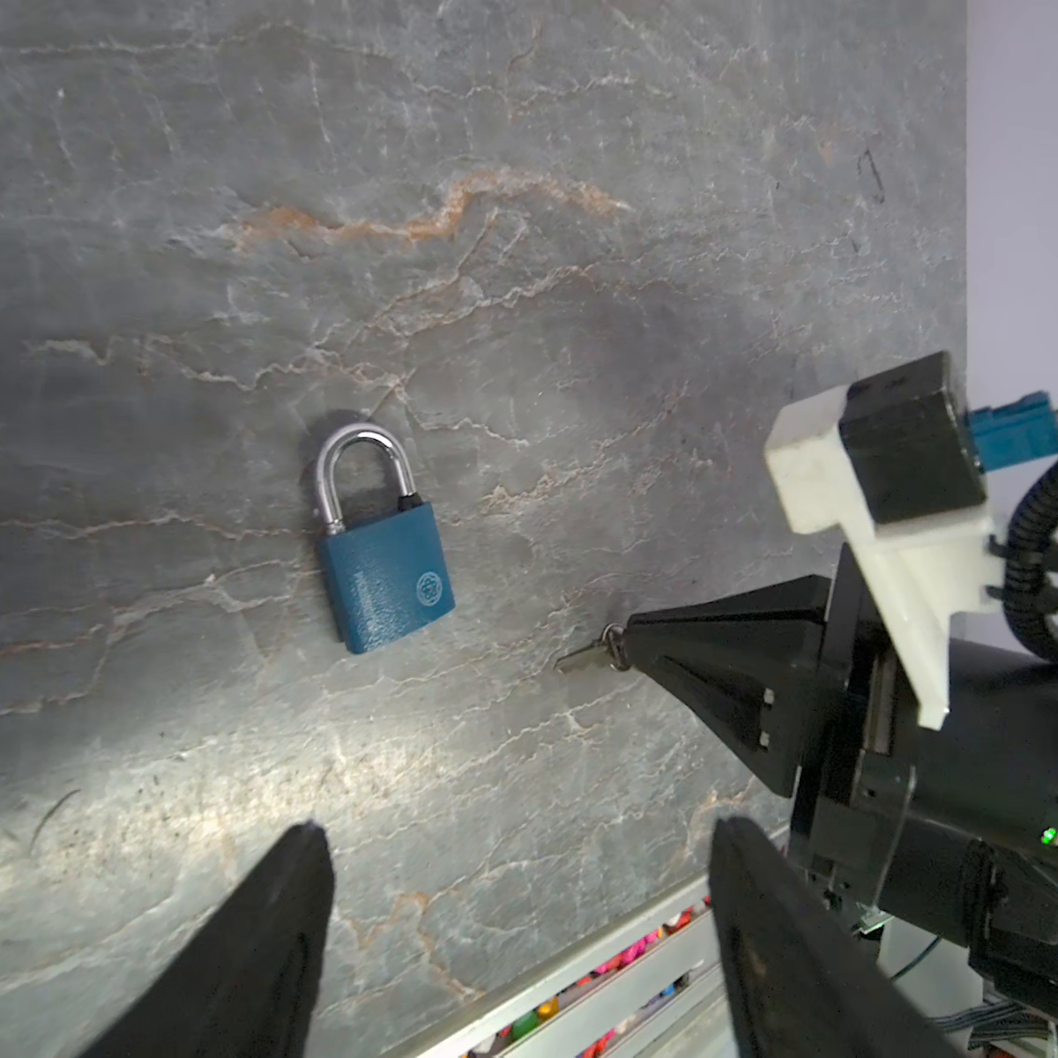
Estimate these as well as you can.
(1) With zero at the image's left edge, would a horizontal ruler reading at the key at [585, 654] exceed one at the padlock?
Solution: yes
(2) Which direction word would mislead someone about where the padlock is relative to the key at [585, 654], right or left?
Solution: right
